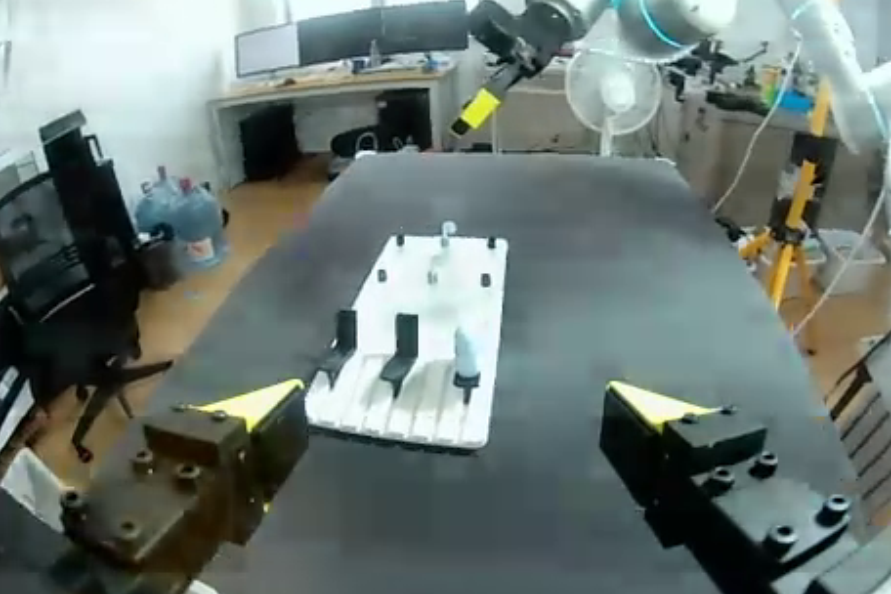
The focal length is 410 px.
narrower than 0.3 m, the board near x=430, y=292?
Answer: Yep.
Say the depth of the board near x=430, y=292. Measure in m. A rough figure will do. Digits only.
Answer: 0.45
